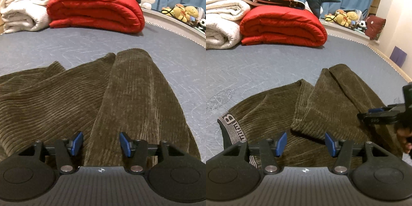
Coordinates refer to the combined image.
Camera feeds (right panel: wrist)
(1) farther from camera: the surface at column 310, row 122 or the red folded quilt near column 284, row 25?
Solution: the red folded quilt near column 284, row 25
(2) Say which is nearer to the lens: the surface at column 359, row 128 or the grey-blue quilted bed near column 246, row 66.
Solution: the surface at column 359, row 128
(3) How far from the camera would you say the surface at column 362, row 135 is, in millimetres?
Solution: 255 mm
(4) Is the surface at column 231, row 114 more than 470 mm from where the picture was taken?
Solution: no
